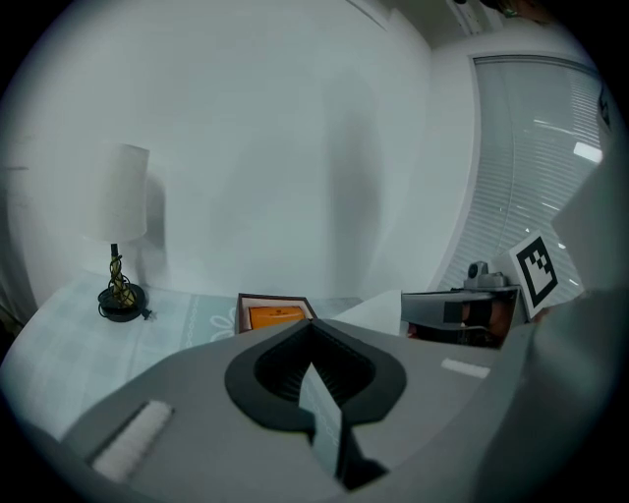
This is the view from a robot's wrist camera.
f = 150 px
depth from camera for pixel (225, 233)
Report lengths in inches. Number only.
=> 14.8
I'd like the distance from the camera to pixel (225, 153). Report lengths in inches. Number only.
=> 11.9
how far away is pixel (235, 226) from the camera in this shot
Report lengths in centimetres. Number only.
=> 38.4
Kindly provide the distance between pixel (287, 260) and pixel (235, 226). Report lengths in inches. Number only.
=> 8.0
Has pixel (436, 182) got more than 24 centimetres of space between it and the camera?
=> Yes
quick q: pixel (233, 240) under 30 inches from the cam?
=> Yes
